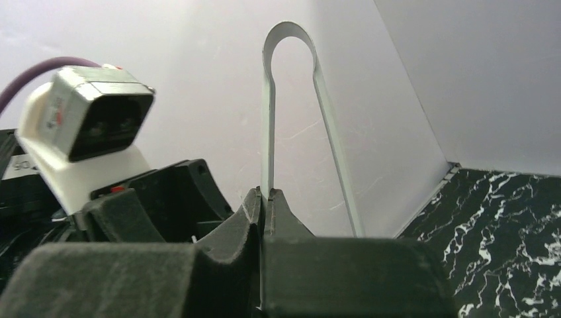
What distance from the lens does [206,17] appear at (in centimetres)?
51.0

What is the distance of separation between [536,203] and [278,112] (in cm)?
52.3

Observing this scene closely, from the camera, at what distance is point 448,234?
0.59m

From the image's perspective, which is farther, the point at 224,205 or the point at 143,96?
the point at 224,205

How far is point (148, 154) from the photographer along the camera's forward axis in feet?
1.59

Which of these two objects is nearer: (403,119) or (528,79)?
(528,79)

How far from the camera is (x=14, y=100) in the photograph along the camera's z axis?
0.41 m

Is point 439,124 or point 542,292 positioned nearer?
point 542,292

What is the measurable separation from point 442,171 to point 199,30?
0.69 m

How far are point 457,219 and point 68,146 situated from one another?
68.3 cm

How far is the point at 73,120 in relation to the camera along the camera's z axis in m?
0.14

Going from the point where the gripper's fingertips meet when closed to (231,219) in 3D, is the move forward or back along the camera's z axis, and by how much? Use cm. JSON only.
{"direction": "back", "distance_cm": 4.8}

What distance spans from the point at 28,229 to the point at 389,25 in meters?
0.75

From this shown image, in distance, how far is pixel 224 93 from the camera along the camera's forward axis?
53.1cm

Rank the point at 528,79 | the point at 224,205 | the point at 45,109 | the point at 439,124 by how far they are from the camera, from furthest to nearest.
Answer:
the point at 439,124
the point at 528,79
the point at 224,205
the point at 45,109

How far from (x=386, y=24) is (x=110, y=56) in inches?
23.40

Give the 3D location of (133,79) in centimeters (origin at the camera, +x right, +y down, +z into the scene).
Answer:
(-8.1, -4.5, 15.7)

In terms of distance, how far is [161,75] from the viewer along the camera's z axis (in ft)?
1.59

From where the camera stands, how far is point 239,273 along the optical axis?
5.2cm

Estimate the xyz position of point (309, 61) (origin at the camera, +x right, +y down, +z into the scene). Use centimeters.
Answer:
(6.0, -20.9, 59.9)

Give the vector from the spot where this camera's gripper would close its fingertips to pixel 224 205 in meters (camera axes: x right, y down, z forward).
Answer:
(-0.030, 0.011, 0.043)

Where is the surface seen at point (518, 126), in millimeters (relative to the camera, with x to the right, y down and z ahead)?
(497, -75, 593)

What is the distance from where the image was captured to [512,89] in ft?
1.85

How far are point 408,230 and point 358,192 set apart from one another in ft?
0.47

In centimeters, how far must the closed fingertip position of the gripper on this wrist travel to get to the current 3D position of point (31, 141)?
12.7

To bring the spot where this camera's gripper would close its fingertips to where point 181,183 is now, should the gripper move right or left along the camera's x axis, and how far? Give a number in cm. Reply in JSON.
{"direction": "left", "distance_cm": 5.6}

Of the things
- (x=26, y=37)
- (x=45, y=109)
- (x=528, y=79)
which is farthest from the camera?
(x=528, y=79)
